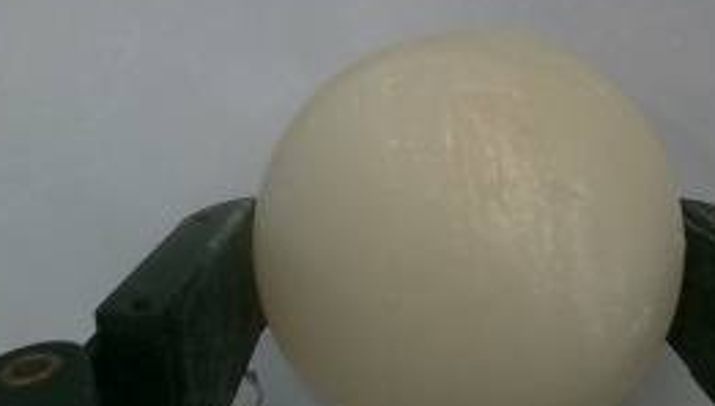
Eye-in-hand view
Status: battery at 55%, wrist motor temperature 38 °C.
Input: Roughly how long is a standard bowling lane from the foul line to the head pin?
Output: About 18 metres (60 feet)
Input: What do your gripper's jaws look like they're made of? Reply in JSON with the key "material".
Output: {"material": "dark plastic"}
Input: Tell me: the spot at pixel (127, 303) or the spot at pixel (431, 12), which is nearer the camera? Reply in plain English.
Output: The spot at pixel (127, 303) is nearer the lens.
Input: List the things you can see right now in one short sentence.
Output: I can see a cream-coloured ball, two dark gripper jaws and a plain grey surface.
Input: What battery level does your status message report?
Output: The battery is at 55%.
Input: From where this photo was taken, how far away is the ball at (464, 245)? Answer in cm. No need to be exact. Reply in plain English.
Output: It's roughly 7 centimeters from the lens.
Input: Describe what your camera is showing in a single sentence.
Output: A shiny, off-white round object sits between the dark jaws of my gripper, against a plain pale grey background.
